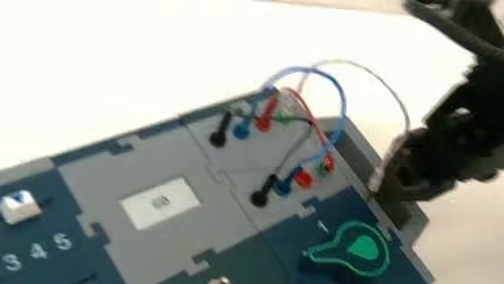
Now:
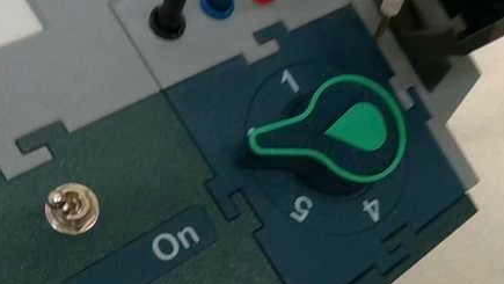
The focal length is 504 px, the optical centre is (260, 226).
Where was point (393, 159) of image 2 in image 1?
[383, 264]
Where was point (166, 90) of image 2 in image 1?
[261, 232]
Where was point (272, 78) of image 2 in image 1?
[314, 225]
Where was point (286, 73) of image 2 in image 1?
[320, 222]
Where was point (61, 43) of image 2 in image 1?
[209, 210]
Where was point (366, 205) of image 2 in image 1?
out of view
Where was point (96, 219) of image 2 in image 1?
out of view
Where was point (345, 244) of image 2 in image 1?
out of view
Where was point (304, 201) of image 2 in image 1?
out of view
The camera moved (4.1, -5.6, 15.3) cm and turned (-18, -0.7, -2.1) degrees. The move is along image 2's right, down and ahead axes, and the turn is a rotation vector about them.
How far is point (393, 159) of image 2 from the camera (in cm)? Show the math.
In image 1: (383, 264)
Lens distortion: small
With the camera's turn undone = (383, 264) rotated by (18, 0.7, 2.1) degrees = (394, 108)
Shift in y = 108 - 159 = -51 px
Pixels from centre = 108 - 226 = -118 px
Depth = (focal length * move down - pixels from centre * move ahead) / shift = (504 * (-5.6) - (-118) * 15.3) / (-51) = (-2822.4 - (-1805.4)) / (-51) = -1017 / (-51) = 19.9 cm
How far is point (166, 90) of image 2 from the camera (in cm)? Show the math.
In image 1: (261, 232)
Lens distortion: small
With the camera's turn undone = (261, 232) rotated by (18, 0.7, 2.1) degrees = (270, 69)
Shift in x = 270 - 166 = 104 px
Pixels from centre = 270 - 260 = 10 px
Depth = (focal length * move right - pixels from centre * move ahead) / shift = (504 * 4.1 - 10 * 15.3) / 104 = (2066.4 - 153) / 104 = 1913.4 / 104 = 18.4 cm
